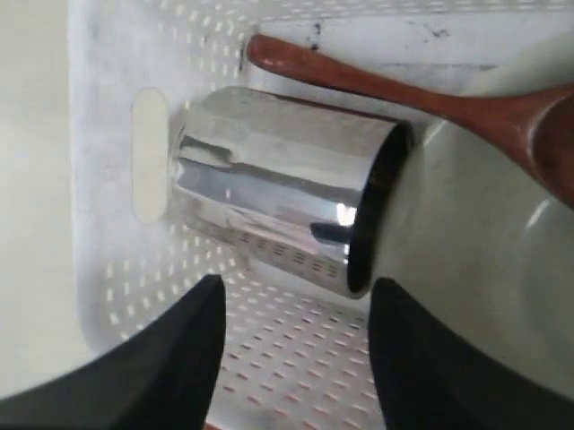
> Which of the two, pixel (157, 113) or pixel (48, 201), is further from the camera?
Pixel (48, 201) is more distant.
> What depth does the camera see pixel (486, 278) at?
Approximately 17.6 centimetres.
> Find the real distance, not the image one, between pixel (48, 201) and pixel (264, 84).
Approximately 18.8 centimetres.
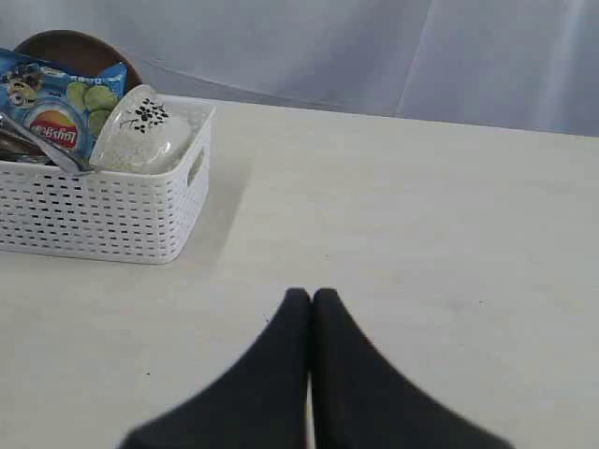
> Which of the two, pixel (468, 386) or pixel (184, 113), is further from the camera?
Pixel (184, 113) is more distant.
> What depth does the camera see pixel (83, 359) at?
Approximately 30.8 centimetres.
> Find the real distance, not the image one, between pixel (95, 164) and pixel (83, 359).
Approximately 13.6 centimetres.
